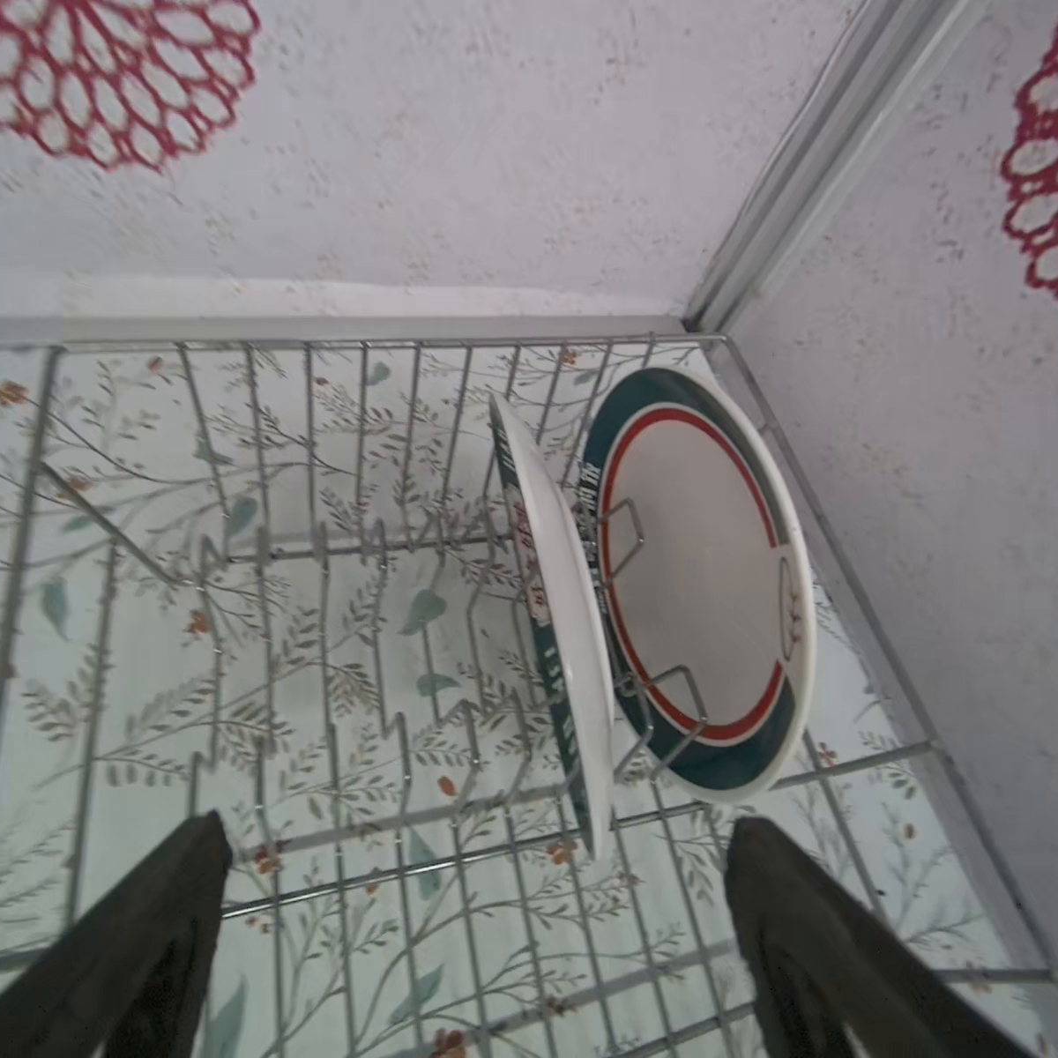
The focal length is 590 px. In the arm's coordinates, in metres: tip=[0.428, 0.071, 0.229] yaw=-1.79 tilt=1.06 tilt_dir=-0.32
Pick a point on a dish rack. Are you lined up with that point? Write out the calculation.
Dish rack: at (430, 927)
Where the gripper would land, going straight down: (402, 914)
Gap right in the image ~ 0.013 m
Gap up in the image ~ -0.004 m
Image right, in the arm's axes = (cos(yaw), sin(yaw)) = (cos(-1.79), sin(-1.79)) = (-0.217, -0.976)
Image up, in the arm's axes = (-sin(yaw), cos(yaw)) = (0.976, -0.217)
Move = gap right * image right + gap up * image up = 0.013 * (-0.217, -0.976) + (-0.004) * (0.976, -0.217) = (-0.007, -0.012) m
Goal = tip + move = (0.428, 0.071) + (-0.007, -0.012) = (0.421, 0.059) m
Length of the move = sqrt((-0.007)**2 + (-0.012)**2) = 0.014 m
Lined up (within 0.02 m)? 0.014 < 0.02, so yes
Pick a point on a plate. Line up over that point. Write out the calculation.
Plate: at (701, 563)
Where the gripper would land, going straight down: (402, 914)
Gap right in the image ~ 0.118 m
Gap up in the image ~ 0.124 m
Image right, in the arm's axes = (cos(yaw), sin(yaw)) = (cos(-1.79), sin(-1.79)) = (-0.217, -0.976)
Image up, in the arm's axes = (-sin(yaw), cos(yaw)) = (0.976, -0.217)
Move = gap right * image right + gap up * image up = 0.118 * (-0.217, -0.976) + 0.124 * (0.976, -0.217) = (0.095, -0.142) m
Goal = tip + move = (0.428, 0.071) + (0.095, -0.142) = (0.523, -0.071) m
Length of the move = sqrt(0.095**2 + (-0.142)**2) = 0.171 m
Already lined up (within 0.02 m)? 0.171 >= 0.02, so no
